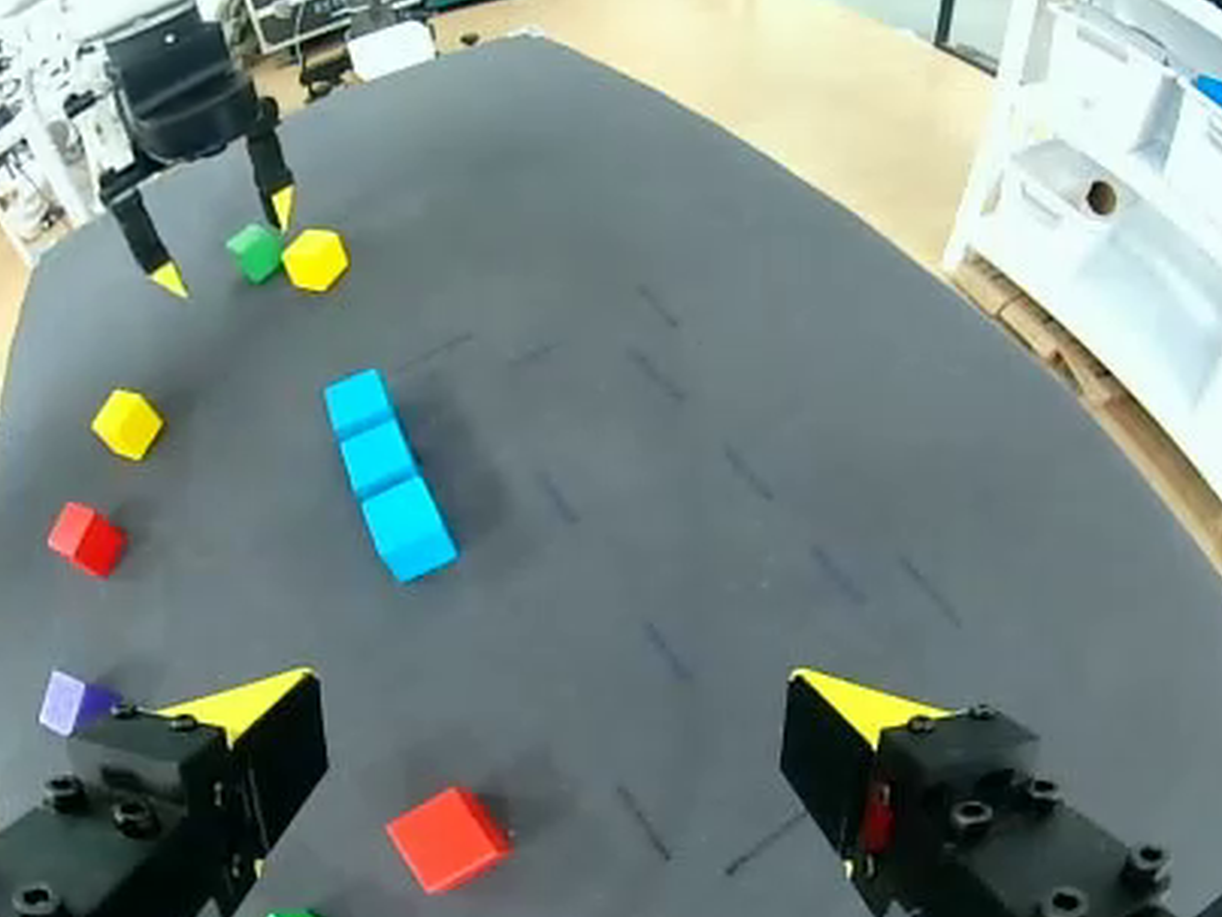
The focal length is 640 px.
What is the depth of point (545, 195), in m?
0.45
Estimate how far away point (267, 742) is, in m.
0.09
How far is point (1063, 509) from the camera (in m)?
0.27
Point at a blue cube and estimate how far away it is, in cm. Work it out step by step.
Location: (406, 525)
Edge pixels: (388, 489), (428, 570)
Apparent size = sqrt((428 - 388)^2 + (570 - 489)^2) = 90 px
Actual size: about 4.0 cm
Distance from the camera = focal length * actual size / apparent size = 640 * 4.0 / 90 = 28.4 cm
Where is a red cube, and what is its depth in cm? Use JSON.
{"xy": [446, 839], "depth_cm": 19.0}
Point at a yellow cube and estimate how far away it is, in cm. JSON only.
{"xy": [128, 419], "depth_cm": 32.5}
